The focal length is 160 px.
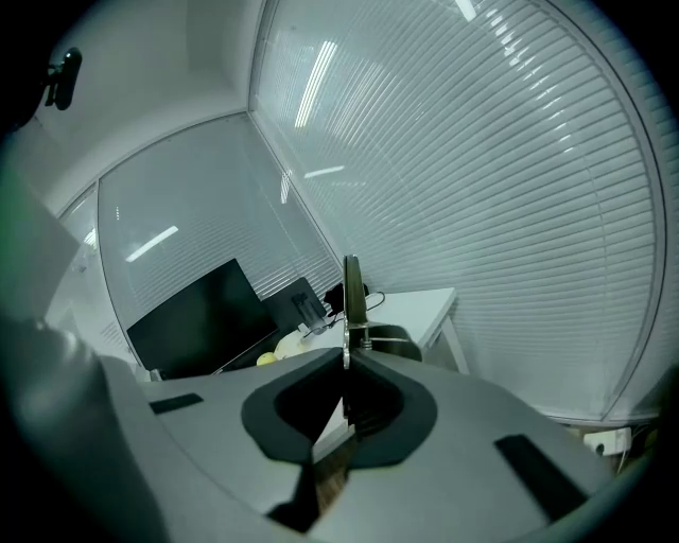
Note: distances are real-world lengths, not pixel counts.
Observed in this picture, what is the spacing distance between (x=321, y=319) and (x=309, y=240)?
470 mm

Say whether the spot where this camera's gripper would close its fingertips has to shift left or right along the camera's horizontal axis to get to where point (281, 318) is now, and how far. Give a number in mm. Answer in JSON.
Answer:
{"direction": "left", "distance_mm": 280}

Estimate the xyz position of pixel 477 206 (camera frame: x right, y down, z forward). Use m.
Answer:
(0.320, -0.150, 0.295)

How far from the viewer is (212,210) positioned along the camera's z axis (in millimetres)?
709

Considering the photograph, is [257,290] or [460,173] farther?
[257,290]

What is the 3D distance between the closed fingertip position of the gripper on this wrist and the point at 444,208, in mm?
438

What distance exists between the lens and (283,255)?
2.748 ft

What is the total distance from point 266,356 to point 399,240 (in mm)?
679

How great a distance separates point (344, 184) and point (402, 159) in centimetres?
28.5

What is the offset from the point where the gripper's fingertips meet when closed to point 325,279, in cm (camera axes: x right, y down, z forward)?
(-8.8, 0.1, 80.4)

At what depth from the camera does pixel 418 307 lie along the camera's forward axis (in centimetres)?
43.3

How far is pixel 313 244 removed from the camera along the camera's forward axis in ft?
3.022

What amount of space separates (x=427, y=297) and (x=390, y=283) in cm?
25.4

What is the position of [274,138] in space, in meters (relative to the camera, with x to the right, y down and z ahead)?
(-0.444, -0.867, 0.834)

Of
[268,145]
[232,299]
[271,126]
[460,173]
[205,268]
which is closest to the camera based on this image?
[460,173]

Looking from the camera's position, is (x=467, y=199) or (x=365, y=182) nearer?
(x=467, y=199)

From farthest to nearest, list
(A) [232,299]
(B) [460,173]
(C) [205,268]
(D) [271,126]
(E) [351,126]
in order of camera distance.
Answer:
(D) [271,126] > (C) [205,268] > (A) [232,299] > (E) [351,126] > (B) [460,173]

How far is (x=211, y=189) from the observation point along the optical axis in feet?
2.357

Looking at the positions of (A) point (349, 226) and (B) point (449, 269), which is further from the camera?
(A) point (349, 226)

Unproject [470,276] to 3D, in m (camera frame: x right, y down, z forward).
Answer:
(0.371, 0.018, 0.390)

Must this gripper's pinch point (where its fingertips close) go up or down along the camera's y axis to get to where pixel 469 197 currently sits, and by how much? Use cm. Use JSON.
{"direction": "up", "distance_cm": 22.4}

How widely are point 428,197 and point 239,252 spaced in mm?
848

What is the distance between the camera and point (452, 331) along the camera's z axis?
1.309 ft

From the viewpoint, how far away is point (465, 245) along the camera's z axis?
0.367m

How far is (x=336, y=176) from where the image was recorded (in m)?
0.619

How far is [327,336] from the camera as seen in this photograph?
23.77 inches

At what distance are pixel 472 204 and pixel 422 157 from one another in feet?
0.563
